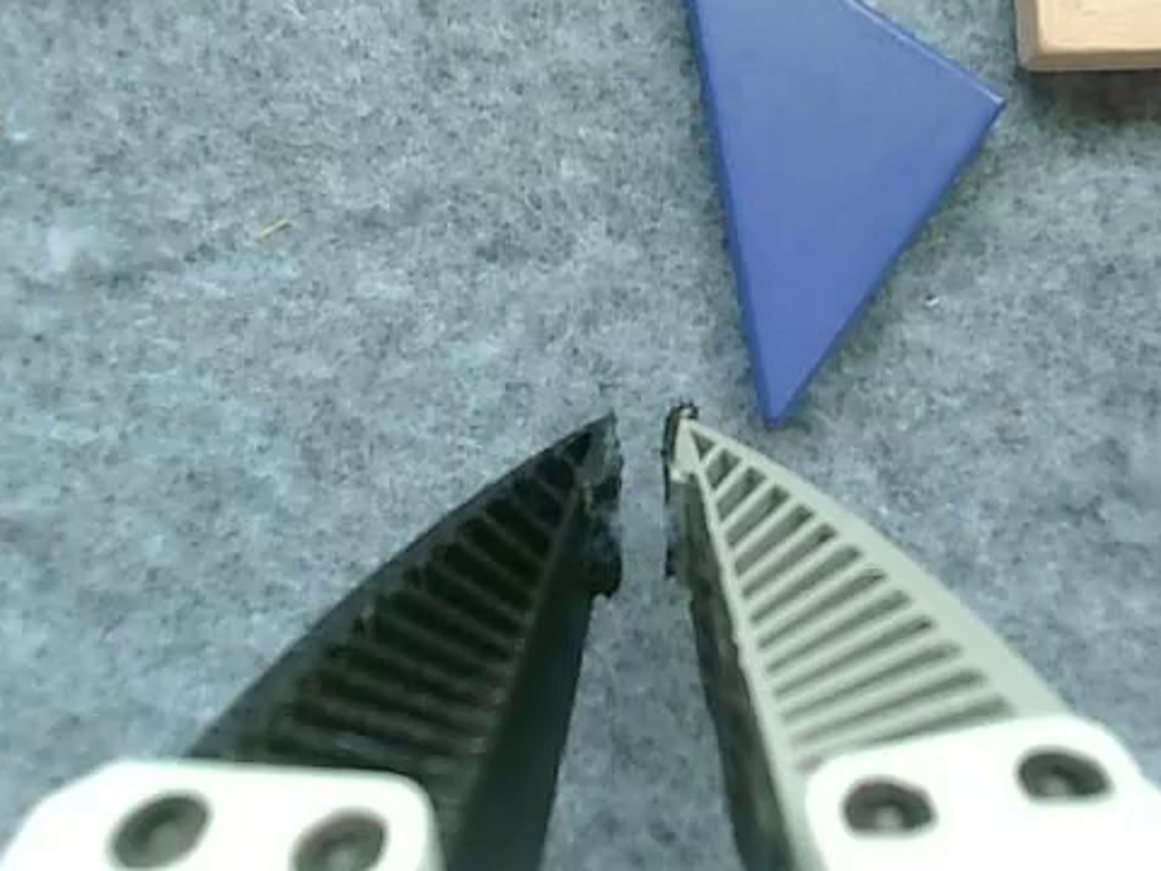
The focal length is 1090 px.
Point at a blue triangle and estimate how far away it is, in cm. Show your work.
Position in the image: (850, 127)
Edges: (716, 155), (999, 104)
Span in pixels = √((999 - 716)² + (155 - 104)²) = 288 px
Real span ≈ 3.3 cm
Depth = focal length × real span / span in pixels = 1090 × 3.3 / 288 = 12.5 cm
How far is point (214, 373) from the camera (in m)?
0.136
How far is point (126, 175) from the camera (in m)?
0.138
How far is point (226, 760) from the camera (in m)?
0.079
